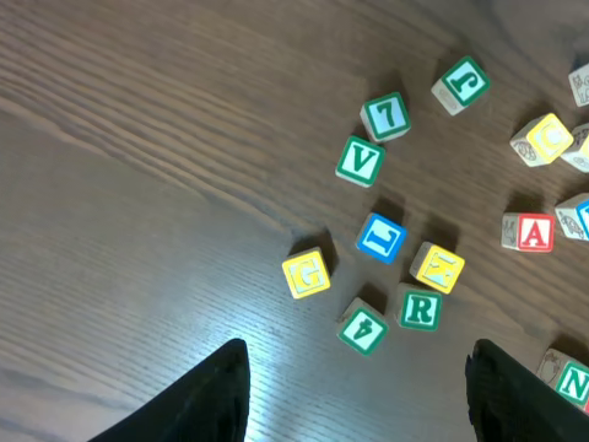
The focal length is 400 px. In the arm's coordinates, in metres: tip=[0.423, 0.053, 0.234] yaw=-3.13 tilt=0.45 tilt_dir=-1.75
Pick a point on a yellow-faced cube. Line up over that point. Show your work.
Yellow-faced cube: pixel (304, 268)
Spot straight below the gripper: (327, 258)
Offset right in the image ≈ -0.018 m
Offset up in the image ≈ -0.005 m
Image right, in the arm's axes = (cos(yaw), sin(yaw)) = (cos(-3.13), sin(-3.13)) = (-1.000, -0.012)
Image up, in the arm's axes = (-sin(yaw), cos(yaw)) = (0.012, -1.000)
Move = offset right · image right + offset up · image up = -0.018 · (-1.000, -0.012) + (-0.005) · (0.012, -1.000) = (0.018, 0.005) m
Target = tip + move = (0.423, 0.053) + (0.018, 0.005) = (0.441, 0.058) m
Distance to move = √(0.018² + 0.005²) = 0.019 m
Lined up already (within 0.02 m)? 0.019 < 0.02, so yes
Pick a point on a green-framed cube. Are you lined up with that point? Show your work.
Green-framed cube: pixel (383, 112)
Spot straight below the gripper: (327, 258)
Offset right in the image ≈ 0.040 m
Offset up in the image ≈ 0.115 m
Image right, in the arm's axes = (cos(yaw), sin(yaw)) = (cos(-3.13), sin(-3.13)) = (-1.000, -0.012)
Image up, in the arm's axes = (-sin(yaw), cos(yaw)) = (0.012, -1.000)
Move = offset right · image right + offset up · image up = 0.040 · (-1.000, -0.012) + 0.115 · (0.012, -1.000) = (-0.039, -0.115) m
Target = tip + move = (0.423, 0.053) + (-0.039, -0.115) = (0.384, -0.062) m
Distance to move = √((-0.039)² + (-0.115)²) = 0.121 m
Lined up (within 0.02 m)? 0.121 ≥ 0.02, so no
